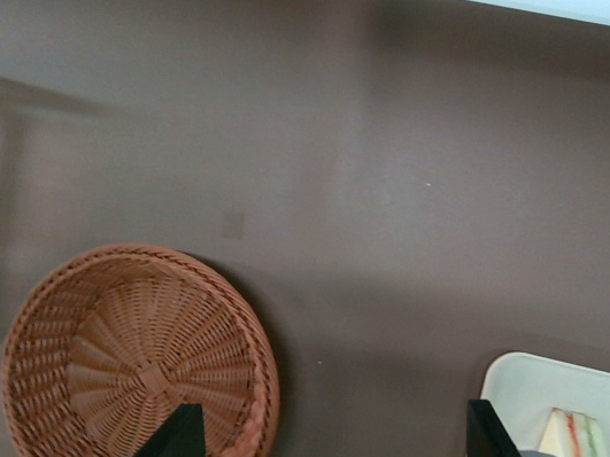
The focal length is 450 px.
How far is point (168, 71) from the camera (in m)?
0.497
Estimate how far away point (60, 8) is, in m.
0.508
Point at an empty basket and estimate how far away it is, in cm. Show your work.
Location: (132, 370)
Edge pixels: (3, 357), (279, 394)
Span in the image = sqrt((279 - 3)^2 + (394 - 357)^2) = 278 px
Actual span: about 29.3 cm
Distance from the camera = focal length * actual span / span in the image = 450 * 29.3 / 278 = 47.4 cm
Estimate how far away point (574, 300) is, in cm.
45.9
